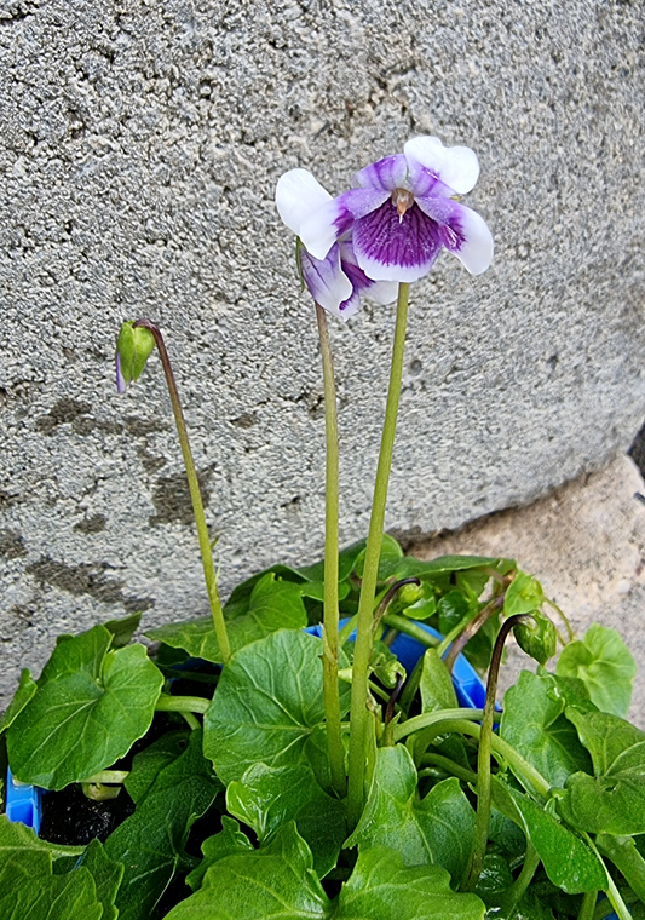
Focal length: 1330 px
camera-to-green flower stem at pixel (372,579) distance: 6.9 in
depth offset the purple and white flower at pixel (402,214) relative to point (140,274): -2.8 in
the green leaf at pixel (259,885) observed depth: 7.0 in
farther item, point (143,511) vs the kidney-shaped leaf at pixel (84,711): point (143,511)
